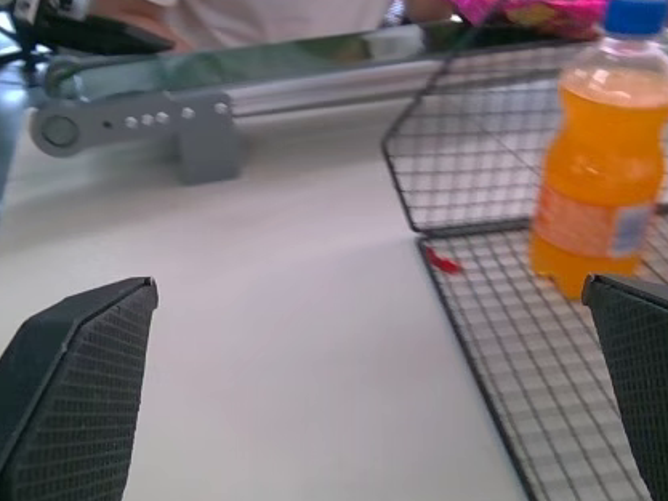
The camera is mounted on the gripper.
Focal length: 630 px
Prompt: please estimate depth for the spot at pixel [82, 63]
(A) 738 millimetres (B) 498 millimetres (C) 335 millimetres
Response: (B) 498 millimetres

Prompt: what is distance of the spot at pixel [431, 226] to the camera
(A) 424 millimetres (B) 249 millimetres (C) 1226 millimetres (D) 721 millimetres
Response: (A) 424 millimetres

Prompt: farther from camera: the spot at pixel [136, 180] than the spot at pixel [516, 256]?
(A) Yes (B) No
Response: (A) Yes

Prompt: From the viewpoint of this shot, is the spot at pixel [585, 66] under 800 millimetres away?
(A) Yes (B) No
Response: (A) Yes

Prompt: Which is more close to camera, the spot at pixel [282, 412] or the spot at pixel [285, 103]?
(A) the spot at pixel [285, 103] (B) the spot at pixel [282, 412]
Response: (B) the spot at pixel [282, 412]

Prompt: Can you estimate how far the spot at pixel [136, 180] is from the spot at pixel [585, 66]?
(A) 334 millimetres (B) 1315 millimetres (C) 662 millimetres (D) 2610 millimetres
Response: (A) 334 millimetres

